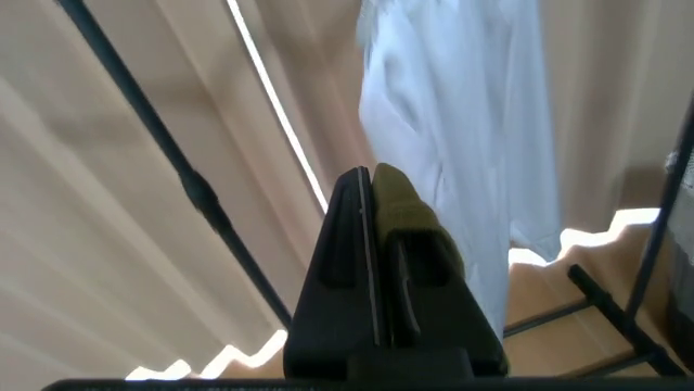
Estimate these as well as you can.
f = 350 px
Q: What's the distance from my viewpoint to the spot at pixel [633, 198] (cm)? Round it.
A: 105 centimeters
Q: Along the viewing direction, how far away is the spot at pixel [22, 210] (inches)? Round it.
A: 31 inches
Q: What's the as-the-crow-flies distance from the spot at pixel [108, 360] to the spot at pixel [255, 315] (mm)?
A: 540 millimeters
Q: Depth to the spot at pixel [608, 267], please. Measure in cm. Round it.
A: 105 centimeters
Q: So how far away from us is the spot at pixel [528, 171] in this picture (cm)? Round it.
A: 73 centimeters
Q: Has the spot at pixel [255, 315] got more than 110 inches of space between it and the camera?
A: Nope
